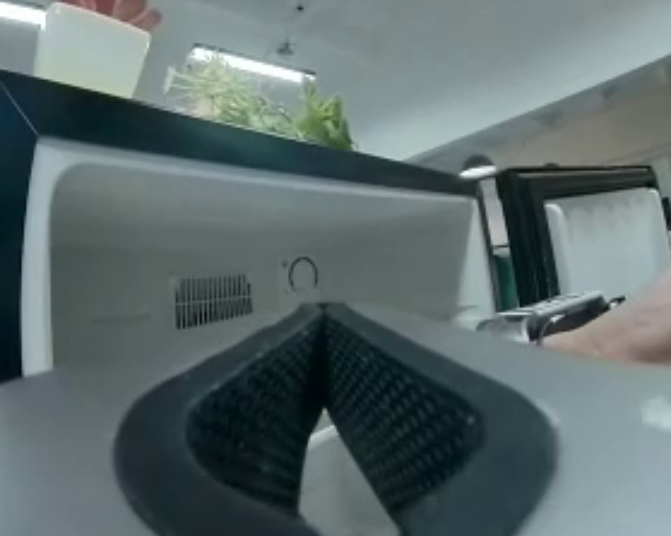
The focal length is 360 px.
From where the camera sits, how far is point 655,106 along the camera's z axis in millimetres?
3051

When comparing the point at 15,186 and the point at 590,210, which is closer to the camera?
the point at 15,186

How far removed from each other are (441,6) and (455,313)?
13.557 feet

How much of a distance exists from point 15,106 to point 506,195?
1.296ft

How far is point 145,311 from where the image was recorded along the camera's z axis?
33.2 cm

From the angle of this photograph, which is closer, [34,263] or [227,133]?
[34,263]

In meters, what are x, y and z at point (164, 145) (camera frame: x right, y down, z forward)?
(-0.070, -0.046, 0.134)

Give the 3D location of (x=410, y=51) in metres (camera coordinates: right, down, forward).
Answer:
(0.945, -2.574, 3.803)

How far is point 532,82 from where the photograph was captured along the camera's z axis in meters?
2.977

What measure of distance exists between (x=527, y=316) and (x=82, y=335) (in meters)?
0.345

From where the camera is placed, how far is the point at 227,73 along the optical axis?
21.4 cm

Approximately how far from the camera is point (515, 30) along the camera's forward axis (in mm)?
2879

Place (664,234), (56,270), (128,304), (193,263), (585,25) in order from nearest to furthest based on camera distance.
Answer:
(56,270), (128,304), (193,263), (664,234), (585,25)

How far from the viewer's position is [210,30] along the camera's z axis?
336.1cm

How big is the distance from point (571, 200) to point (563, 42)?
353.6 cm

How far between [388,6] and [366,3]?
253 millimetres

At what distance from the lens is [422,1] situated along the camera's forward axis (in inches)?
121.80

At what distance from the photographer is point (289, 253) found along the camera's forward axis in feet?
1.510

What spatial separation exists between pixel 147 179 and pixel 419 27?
4.522m

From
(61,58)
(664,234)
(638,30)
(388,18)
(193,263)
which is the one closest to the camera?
(61,58)

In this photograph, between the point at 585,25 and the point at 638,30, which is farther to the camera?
the point at 585,25

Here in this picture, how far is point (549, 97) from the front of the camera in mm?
2911

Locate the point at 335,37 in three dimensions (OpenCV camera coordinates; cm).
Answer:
(0.3, -269.8, 368.1)
